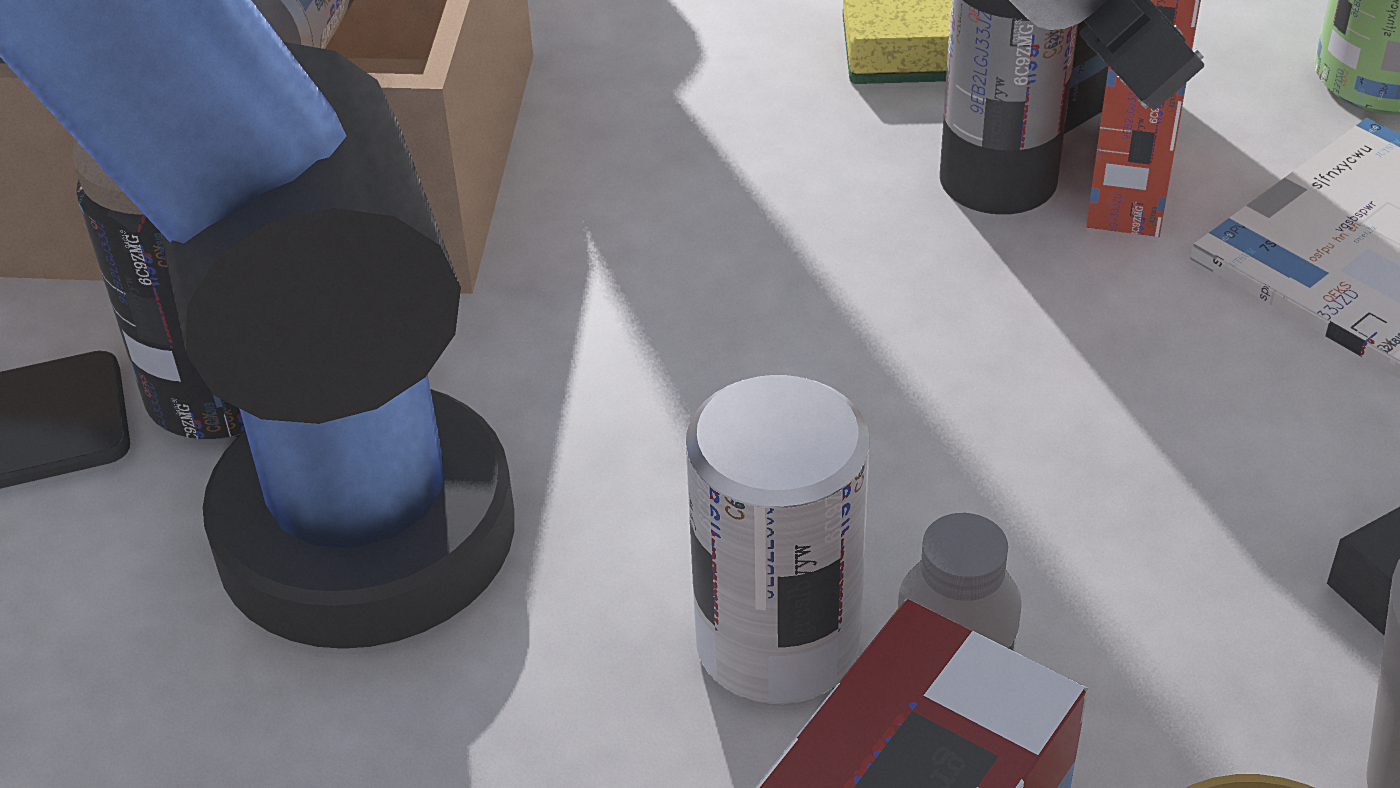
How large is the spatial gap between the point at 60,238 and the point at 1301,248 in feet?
1.958

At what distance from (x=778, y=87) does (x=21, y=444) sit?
43.6 centimetres

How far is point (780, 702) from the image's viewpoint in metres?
0.757

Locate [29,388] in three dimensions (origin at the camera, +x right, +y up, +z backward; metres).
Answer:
(-0.307, 0.003, -0.893)

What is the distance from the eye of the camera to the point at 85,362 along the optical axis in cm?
90.4

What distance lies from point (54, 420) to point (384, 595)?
210 mm

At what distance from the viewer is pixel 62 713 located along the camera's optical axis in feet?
2.527

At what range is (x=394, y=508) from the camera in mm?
776

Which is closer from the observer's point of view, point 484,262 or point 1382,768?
point 1382,768

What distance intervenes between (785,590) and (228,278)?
22.6cm

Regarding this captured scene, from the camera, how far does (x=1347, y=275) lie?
3.017 ft

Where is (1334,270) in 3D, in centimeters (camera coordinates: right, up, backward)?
(30.0, 5.8, -92.2)

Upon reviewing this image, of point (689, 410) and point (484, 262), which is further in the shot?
point (484, 262)

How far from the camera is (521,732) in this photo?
2.484 feet

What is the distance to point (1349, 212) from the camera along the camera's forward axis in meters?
0.953

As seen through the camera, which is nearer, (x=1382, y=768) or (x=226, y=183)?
(x=226, y=183)

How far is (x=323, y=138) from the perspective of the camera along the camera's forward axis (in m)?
0.670
